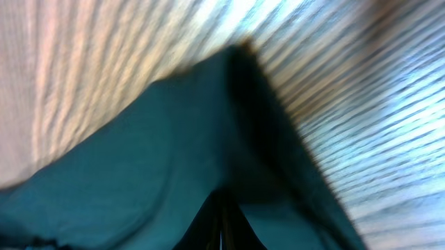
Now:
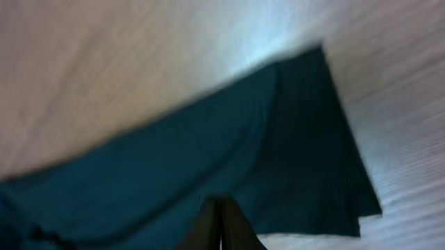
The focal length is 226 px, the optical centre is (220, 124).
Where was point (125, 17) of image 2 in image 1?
out of view
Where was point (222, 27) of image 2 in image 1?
out of view
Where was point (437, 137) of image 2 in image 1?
out of view
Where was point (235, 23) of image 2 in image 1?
out of view
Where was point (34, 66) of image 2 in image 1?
out of view
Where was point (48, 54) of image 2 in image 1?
out of view
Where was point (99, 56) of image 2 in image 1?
out of view
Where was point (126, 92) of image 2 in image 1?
out of view
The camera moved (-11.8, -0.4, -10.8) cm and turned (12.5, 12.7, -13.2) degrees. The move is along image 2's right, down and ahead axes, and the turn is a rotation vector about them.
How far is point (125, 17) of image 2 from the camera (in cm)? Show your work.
In image 1: out of view, so can't triangulate
Depth ≈ 22.2 cm
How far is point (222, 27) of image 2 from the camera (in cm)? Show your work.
In image 1: out of view, so can't triangulate
Depth ≈ 19.7 cm
